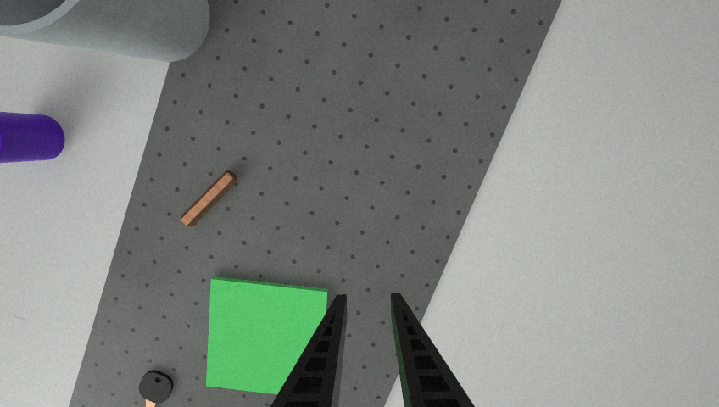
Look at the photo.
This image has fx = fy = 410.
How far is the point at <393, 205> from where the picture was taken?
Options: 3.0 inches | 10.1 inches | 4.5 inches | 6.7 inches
10.1 inches
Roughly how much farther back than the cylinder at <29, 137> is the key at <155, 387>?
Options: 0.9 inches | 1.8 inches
1.8 inches
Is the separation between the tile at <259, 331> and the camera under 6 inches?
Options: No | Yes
No
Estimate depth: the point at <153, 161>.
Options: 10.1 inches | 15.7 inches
10.1 inches
